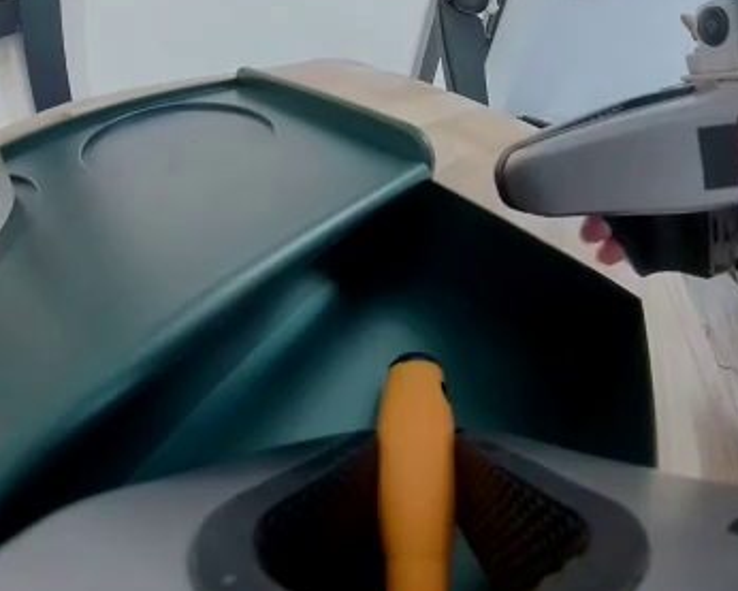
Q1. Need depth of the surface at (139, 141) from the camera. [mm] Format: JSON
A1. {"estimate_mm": 111}

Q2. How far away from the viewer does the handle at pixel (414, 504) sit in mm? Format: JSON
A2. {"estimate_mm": 87}

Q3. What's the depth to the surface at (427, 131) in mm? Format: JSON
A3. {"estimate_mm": 372}

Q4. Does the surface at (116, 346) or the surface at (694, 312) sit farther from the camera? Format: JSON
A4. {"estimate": "surface at (694, 312)"}

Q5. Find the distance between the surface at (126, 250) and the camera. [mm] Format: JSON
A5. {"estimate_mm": 75}

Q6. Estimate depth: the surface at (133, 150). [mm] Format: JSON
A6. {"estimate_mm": 107}

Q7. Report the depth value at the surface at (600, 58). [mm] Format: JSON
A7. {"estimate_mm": 1559}

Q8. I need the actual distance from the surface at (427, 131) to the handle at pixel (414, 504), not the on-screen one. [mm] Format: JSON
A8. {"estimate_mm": 397}

